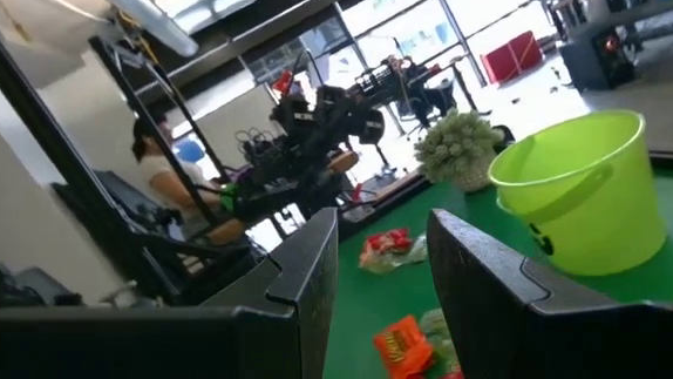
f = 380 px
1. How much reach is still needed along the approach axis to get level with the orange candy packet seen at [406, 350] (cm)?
19.2 centimetres.
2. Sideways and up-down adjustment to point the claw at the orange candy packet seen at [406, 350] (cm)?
Right: 4.0 centimetres, down: 24.8 centimetres.
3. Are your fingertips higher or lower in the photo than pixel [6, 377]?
Higher.
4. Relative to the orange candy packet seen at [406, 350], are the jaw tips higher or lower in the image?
Higher.
